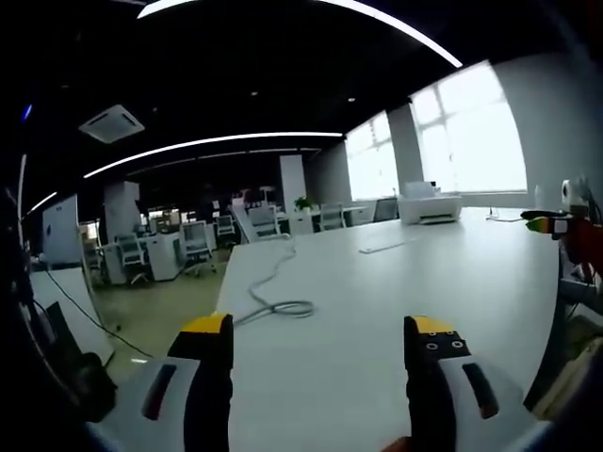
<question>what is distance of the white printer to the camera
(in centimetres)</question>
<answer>Approx. 106.3 cm.</answer>
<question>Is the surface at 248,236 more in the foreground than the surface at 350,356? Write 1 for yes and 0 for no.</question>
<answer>0</answer>
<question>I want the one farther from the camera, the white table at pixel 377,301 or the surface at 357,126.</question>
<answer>The surface at 357,126.</answer>
